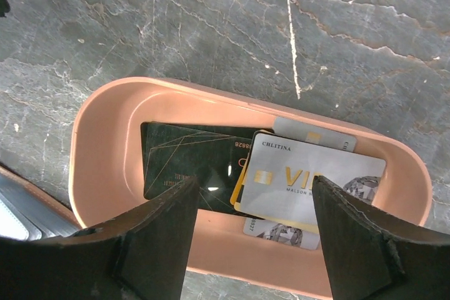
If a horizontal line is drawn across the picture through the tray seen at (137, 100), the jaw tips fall below it.
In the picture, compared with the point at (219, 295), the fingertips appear higher.
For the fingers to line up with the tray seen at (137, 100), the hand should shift 7 centimetres to the left.
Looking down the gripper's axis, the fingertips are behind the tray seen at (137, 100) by 4 centimetres.
